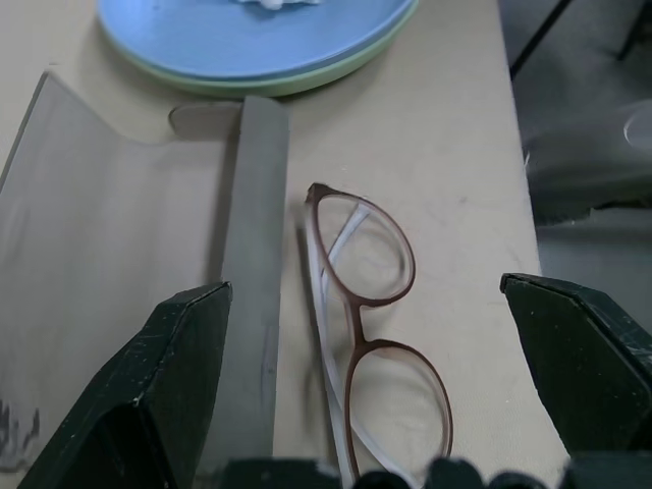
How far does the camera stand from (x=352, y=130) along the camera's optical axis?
203 mm

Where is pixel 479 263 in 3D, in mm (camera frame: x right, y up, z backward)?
(67, -8, -177)

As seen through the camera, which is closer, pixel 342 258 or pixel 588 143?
pixel 342 258

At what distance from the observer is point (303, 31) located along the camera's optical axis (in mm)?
221

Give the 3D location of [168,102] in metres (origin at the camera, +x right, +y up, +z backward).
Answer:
(-0.083, 0.076, -0.210)

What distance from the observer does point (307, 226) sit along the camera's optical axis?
0.180 m

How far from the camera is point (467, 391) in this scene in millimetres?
157

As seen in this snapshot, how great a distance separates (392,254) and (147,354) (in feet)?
0.419

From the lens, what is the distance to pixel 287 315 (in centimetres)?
16.9

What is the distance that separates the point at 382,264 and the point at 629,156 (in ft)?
1.096

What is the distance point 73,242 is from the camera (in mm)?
167

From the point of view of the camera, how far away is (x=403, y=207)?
0.615ft

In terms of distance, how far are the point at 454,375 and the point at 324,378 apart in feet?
0.169

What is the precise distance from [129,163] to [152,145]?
0.014m

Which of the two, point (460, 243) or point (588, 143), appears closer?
point (460, 243)

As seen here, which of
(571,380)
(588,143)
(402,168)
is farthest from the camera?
(588,143)

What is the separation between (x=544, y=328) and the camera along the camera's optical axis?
0.087m

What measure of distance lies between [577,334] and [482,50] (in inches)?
7.73

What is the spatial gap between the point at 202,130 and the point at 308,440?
14.5 centimetres

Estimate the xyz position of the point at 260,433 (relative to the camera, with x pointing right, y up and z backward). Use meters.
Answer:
(-0.019, -0.055, -0.117)

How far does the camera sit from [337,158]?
0.197 meters

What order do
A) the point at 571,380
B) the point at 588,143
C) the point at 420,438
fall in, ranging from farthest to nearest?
the point at 588,143 > the point at 420,438 > the point at 571,380
